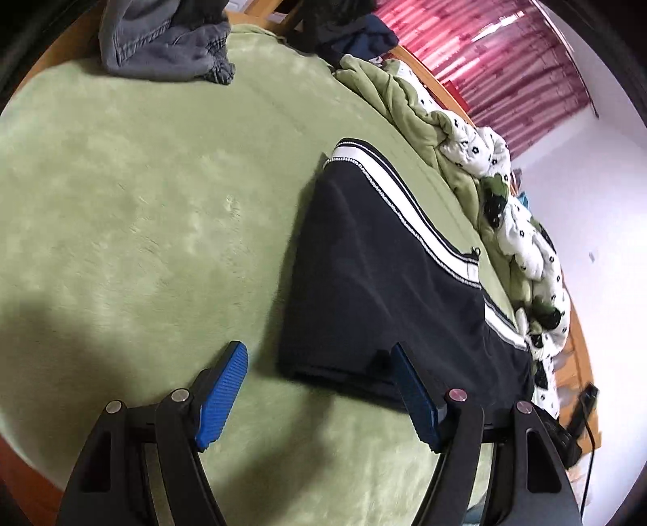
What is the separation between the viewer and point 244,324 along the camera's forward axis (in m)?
0.115

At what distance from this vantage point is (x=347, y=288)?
0.135 metres

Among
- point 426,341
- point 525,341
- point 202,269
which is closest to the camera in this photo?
point 202,269

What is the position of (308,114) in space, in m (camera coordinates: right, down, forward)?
(-0.015, -0.229, 0.284)

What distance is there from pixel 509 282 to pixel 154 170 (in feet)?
3.557

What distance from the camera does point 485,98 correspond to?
1398mm

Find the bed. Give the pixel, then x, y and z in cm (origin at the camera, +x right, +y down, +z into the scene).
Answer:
[134, 210], at (-9.3, -3.6, 9.6)

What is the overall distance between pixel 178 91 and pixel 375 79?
666 mm

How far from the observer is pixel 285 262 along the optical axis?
0.150m

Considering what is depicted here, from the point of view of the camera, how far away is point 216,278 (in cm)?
11.5

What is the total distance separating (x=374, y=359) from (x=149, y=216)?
0.136 meters

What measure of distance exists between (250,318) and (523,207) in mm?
1173

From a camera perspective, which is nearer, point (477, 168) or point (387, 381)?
point (387, 381)

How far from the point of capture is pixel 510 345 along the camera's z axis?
0.414 meters

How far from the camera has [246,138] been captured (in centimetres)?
18.0

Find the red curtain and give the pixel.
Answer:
(497,56)

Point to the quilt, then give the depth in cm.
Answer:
(521, 239), 64.3 cm

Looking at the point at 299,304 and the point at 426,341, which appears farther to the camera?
the point at 426,341

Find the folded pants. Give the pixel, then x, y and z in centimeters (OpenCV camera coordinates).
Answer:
(387,283), at (5.3, 0.0, 18.9)

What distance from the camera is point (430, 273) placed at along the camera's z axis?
249 millimetres

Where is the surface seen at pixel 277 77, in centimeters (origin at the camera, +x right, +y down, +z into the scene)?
(-6.7, -32.3, 29.1)
